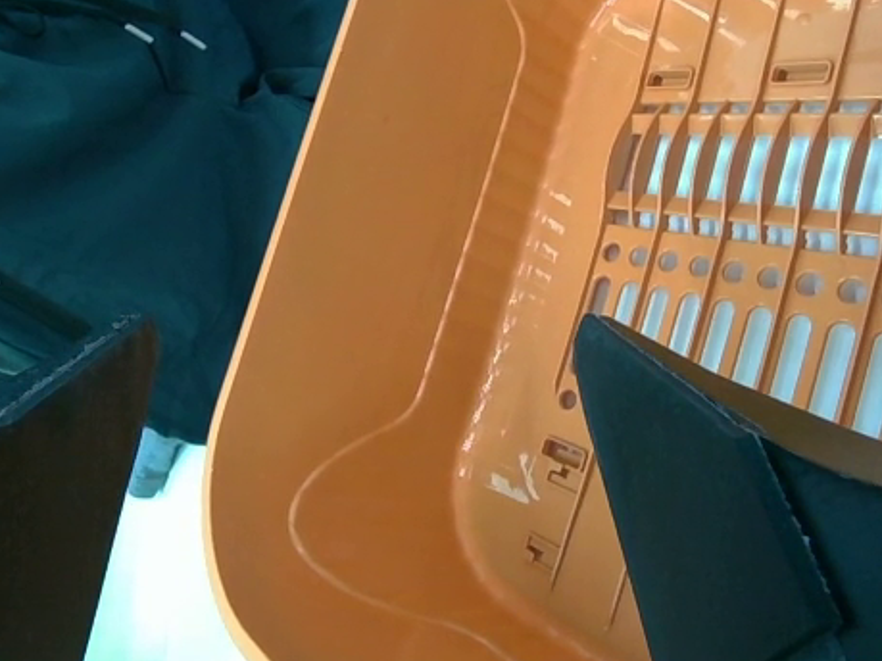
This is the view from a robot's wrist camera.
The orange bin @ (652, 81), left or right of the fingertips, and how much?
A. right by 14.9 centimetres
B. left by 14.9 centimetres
A
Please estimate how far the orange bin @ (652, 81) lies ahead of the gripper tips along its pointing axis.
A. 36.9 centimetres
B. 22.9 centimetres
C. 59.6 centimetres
B
